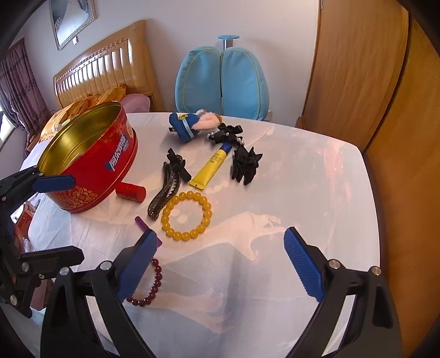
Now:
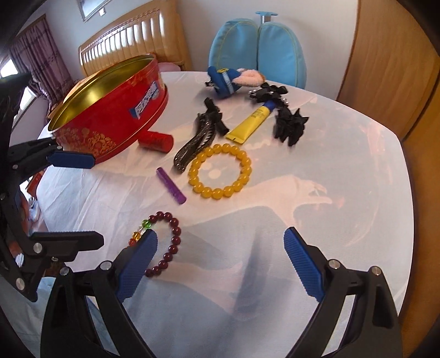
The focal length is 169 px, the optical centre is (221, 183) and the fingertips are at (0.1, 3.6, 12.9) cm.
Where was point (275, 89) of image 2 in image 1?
[231, 129]
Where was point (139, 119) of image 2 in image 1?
[114, 171]
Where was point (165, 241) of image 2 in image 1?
[150, 277]
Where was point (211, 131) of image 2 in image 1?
[176, 180]
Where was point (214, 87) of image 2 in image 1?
[177, 132]
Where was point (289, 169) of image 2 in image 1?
[246, 206]
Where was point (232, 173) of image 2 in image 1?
[197, 217]
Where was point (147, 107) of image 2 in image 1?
[119, 160]
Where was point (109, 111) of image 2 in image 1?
[88, 166]
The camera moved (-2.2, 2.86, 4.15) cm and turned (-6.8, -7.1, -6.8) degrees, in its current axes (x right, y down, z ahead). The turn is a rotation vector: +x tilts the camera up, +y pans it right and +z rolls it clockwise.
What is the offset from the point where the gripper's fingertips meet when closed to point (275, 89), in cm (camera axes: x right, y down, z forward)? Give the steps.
In image 1: (231, 129)
Lens distortion: too large to triangulate
Depth by eye ≈ 24.4 cm
Right of the camera ≈ 9.1 cm
Down from the camera ≈ -16.0 cm
Offset = (right, down, depth) - fingertips = (9.1, -16.0, 24.4) - (0.1, 3.6, 12.9) = (9.0, -19.6, 11.5) cm
Between the fingers? no
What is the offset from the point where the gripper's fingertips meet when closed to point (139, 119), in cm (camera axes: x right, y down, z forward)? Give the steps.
In image 1: (114, 171)
Lens distortion: too large to triangulate
Depth by eye ≈ 23.5 cm
Right of the camera ≈ -13.3 cm
Down from the camera ≈ -10.4 cm
Offset = (right, down, depth) - fingertips = (-13.3, -10.4, 23.5) - (0.1, 3.6, 12.9) = (-13.4, -14.0, 10.6) cm
Between the fingers? no
